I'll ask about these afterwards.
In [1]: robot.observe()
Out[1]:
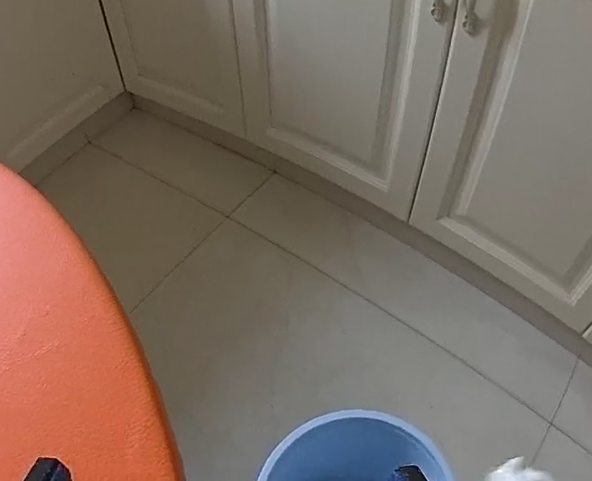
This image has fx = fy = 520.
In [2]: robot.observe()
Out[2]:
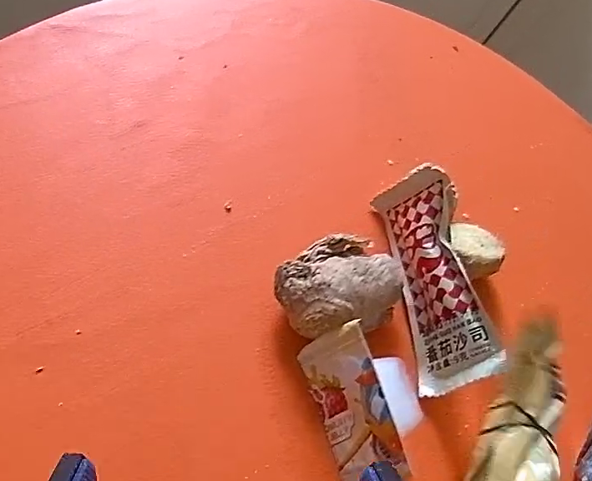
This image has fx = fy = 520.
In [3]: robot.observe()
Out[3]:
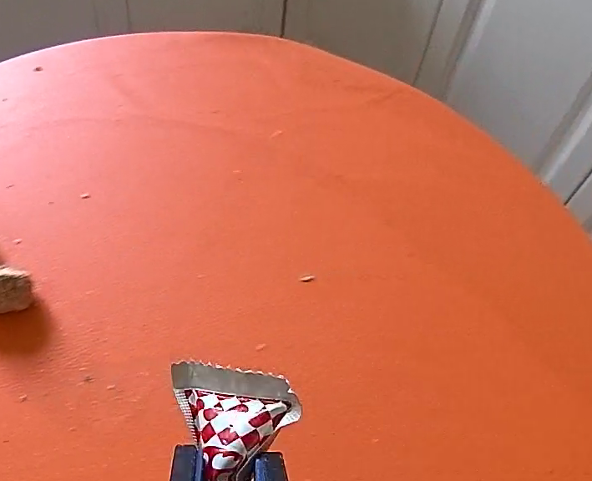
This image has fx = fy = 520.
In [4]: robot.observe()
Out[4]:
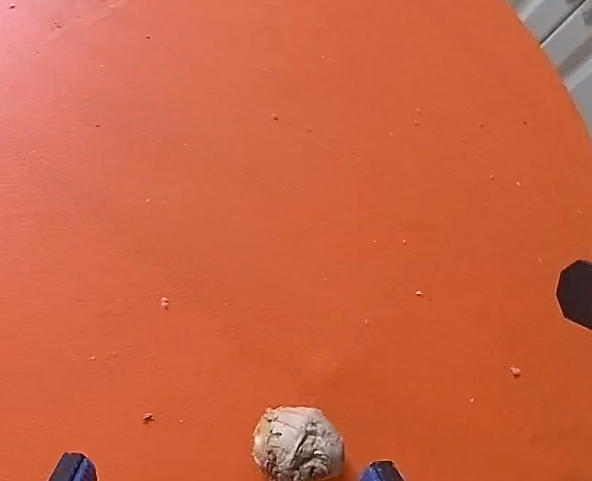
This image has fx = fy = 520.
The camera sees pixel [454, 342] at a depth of 23 cm.
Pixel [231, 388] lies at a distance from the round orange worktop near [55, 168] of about 11 cm.
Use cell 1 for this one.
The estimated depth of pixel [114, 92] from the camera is 122 cm.
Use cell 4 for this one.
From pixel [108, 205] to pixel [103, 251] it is 2 cm.
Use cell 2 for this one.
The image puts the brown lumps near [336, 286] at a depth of 17 cm.
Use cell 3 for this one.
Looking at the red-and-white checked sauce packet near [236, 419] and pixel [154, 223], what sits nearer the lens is the red-and-white checked sauce packet near [236, 419].
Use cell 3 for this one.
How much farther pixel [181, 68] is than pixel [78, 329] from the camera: 10 cm.
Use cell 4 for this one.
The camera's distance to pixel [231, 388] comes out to 19 cm.
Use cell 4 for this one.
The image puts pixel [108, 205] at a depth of 20 cm.
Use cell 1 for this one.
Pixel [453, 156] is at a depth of 78 cm.
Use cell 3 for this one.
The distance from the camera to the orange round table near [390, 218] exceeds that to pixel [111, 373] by 8 cm.
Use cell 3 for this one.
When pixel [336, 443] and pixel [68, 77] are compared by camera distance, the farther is pixel [68, 77].
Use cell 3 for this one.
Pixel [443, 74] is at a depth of 99 cm.
